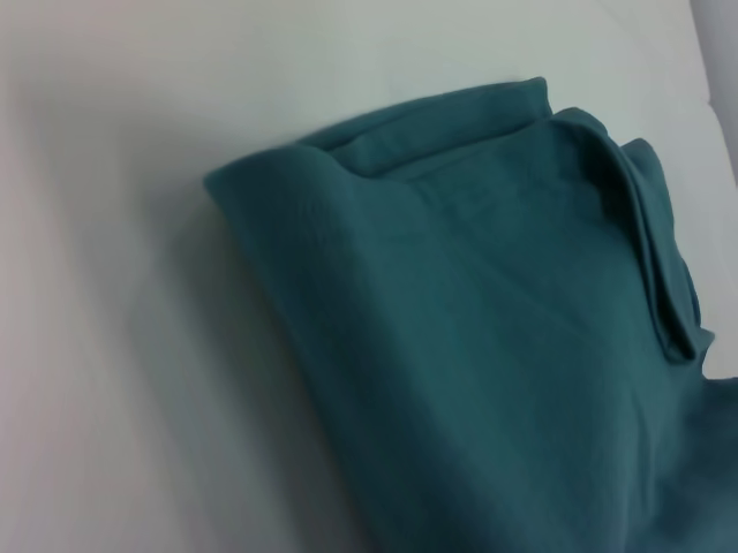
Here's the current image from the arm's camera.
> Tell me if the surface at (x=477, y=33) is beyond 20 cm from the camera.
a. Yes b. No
a. Yes
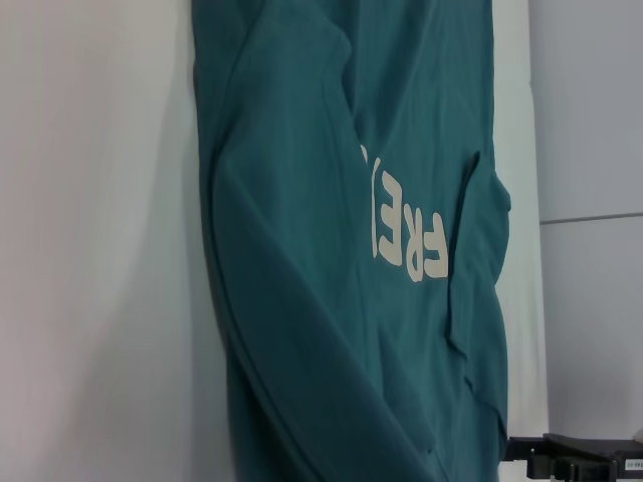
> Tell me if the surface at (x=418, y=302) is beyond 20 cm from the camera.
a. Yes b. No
a. Yes
